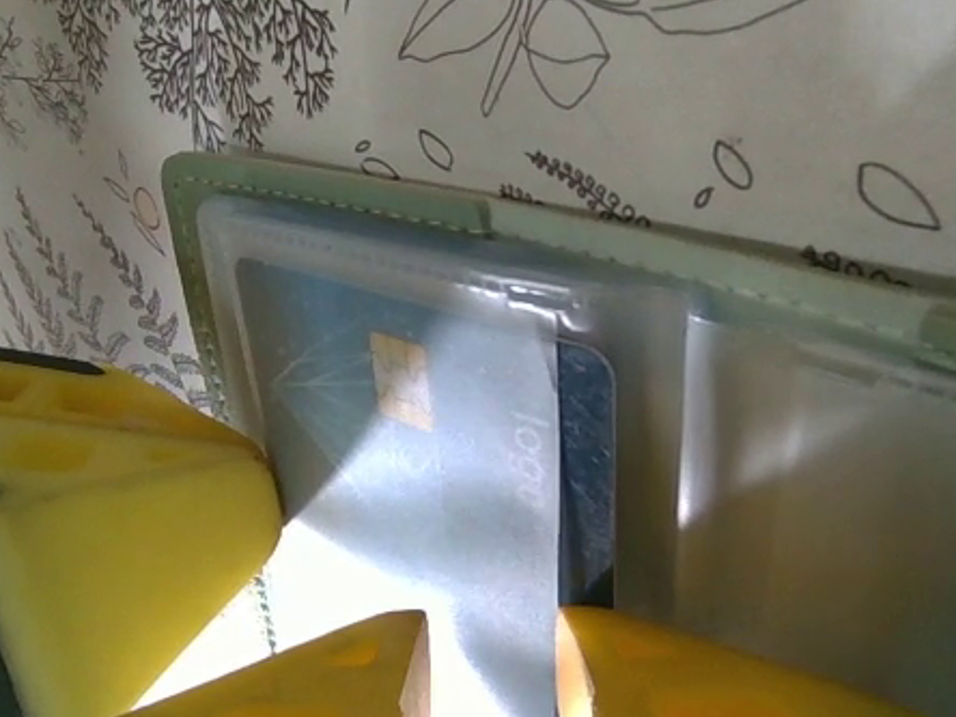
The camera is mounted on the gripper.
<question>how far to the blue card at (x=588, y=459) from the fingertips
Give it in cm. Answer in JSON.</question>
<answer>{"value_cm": 2.5}</answer>
